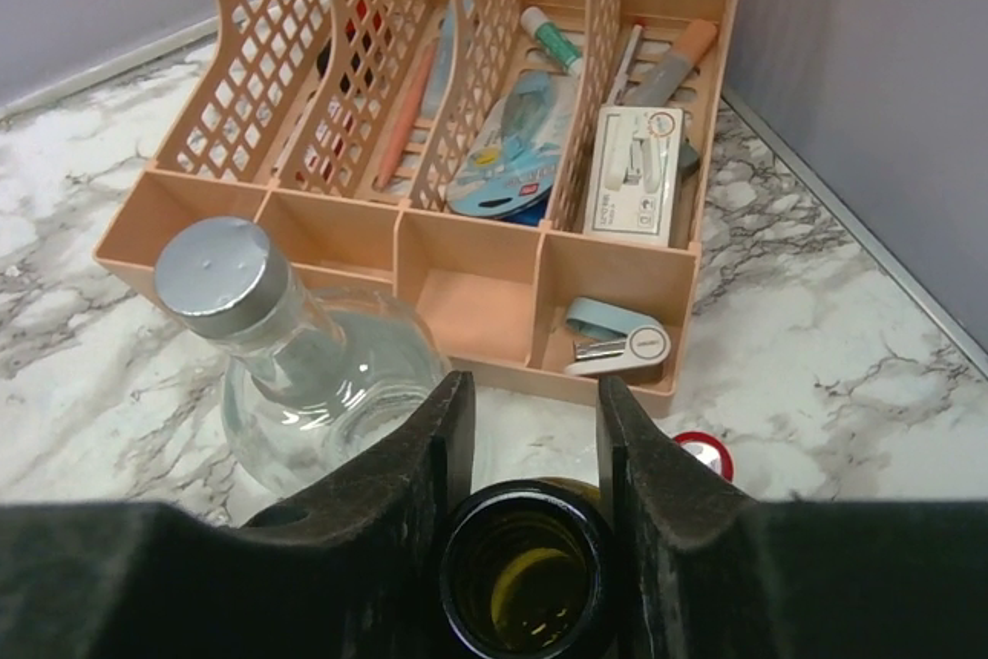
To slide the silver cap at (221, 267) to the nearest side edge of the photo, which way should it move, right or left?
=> left
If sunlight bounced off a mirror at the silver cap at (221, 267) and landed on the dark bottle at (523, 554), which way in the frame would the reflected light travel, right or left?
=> right
